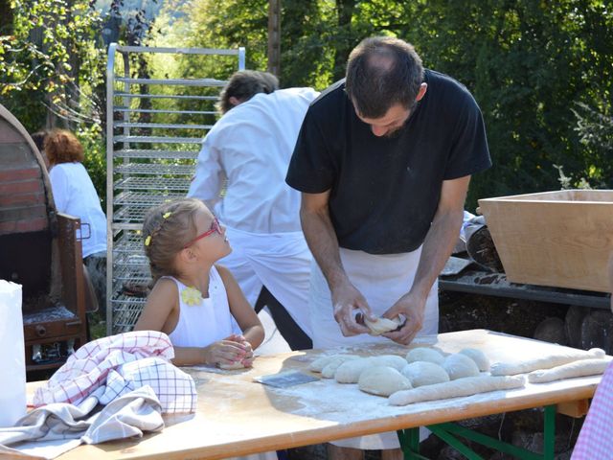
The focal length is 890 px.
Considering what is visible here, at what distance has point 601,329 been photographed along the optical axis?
159 inches

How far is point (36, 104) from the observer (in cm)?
1380

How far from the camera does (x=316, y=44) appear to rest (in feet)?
59.7

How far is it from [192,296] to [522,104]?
11.1 m

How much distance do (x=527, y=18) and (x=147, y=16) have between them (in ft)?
19.3

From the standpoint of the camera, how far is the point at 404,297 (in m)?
3.12

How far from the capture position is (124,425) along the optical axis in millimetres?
2035

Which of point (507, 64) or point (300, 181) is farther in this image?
point (507, 64)

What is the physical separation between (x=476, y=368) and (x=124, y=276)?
188 inches

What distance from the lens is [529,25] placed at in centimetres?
1371

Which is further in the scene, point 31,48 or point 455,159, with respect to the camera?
point 31,48

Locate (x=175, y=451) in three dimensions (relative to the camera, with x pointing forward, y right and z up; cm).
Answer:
(197, -29, -49)

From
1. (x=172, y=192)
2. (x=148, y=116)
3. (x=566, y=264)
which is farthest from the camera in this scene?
(x=148, y=116)

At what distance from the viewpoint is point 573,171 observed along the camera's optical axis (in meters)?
11.9

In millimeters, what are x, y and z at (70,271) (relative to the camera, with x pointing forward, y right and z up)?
(4520, -1193, -210)

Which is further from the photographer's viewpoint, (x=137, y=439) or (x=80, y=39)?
(x=80, y=39)

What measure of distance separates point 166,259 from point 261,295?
1766mm

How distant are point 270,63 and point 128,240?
4620 millimetres

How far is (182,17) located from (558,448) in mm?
27854

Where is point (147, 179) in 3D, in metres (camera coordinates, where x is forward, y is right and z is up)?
(6.89, -1.23, 0.39)

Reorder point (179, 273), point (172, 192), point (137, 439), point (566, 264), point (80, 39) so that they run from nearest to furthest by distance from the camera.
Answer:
point (137, 439), point (179, 273), point (566, 264), point (172, 192), point (80, 39)

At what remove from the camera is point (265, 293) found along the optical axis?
15.9ft

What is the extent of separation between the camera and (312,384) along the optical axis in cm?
256
